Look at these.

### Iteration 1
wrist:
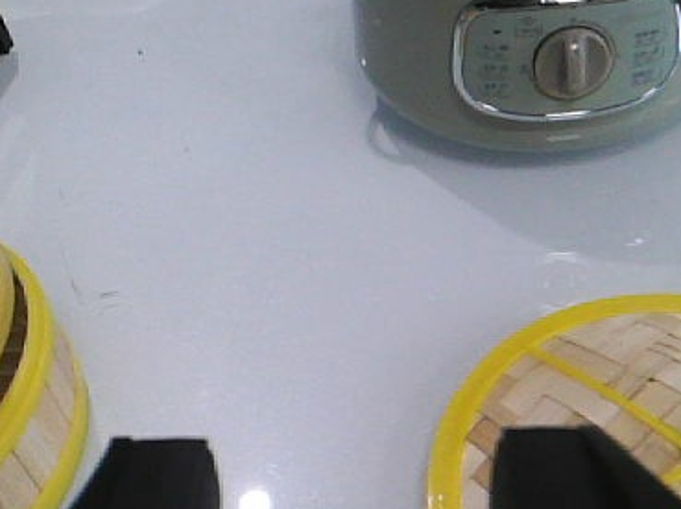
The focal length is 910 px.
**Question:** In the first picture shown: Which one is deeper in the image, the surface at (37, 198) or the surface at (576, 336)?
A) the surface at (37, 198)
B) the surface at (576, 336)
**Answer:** A


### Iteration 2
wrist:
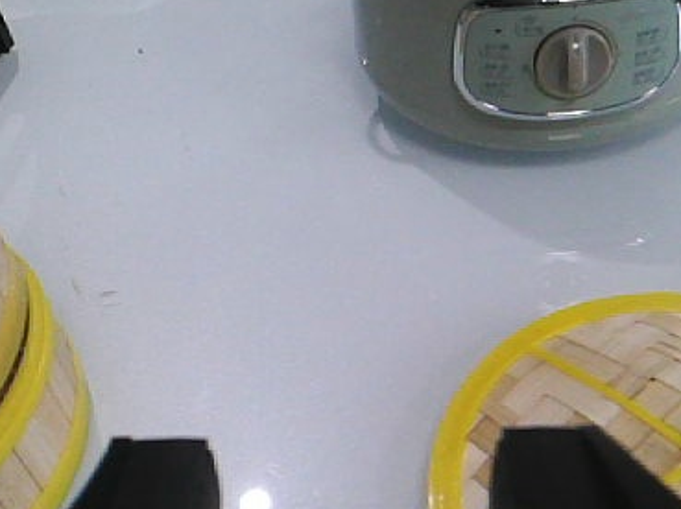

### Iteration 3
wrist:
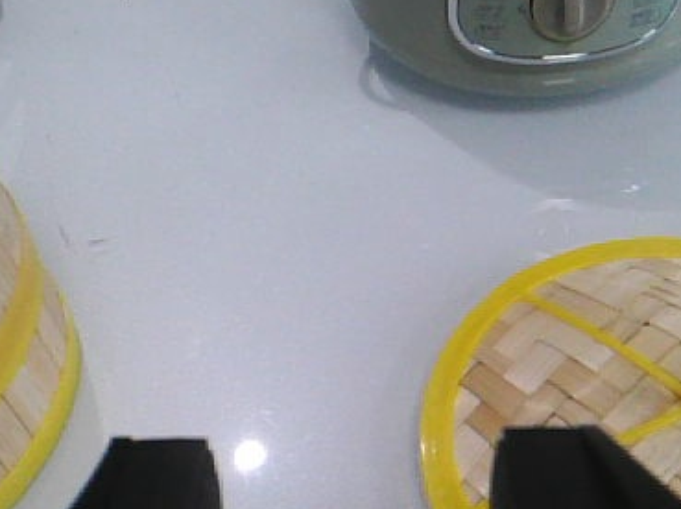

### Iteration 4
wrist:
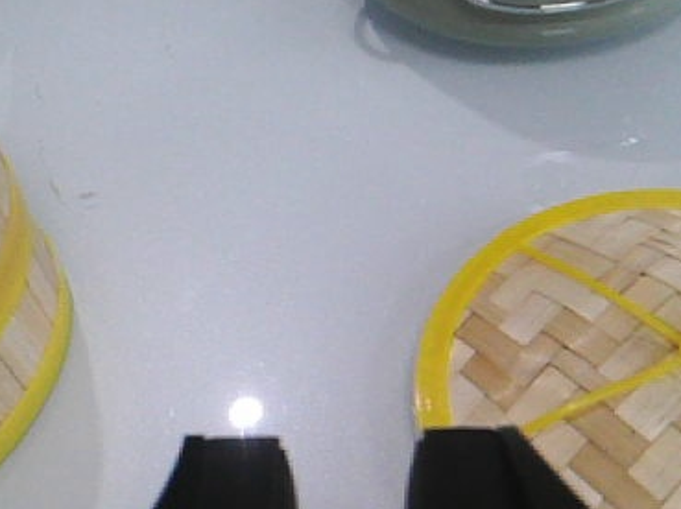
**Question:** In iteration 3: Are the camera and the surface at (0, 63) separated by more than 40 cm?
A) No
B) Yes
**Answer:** B

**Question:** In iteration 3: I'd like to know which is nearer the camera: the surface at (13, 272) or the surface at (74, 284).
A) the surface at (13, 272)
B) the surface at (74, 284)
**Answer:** A

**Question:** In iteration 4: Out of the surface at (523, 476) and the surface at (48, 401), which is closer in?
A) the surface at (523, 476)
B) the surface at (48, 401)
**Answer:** A

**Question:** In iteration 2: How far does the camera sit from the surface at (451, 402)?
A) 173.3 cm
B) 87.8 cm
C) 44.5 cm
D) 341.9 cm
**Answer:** C

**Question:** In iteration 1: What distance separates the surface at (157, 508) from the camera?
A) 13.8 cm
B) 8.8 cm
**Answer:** B

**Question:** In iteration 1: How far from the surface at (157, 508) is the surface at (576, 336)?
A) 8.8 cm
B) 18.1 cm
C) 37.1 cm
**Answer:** C

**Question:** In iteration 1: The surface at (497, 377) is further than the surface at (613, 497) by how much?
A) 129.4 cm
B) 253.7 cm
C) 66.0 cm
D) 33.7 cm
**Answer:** D

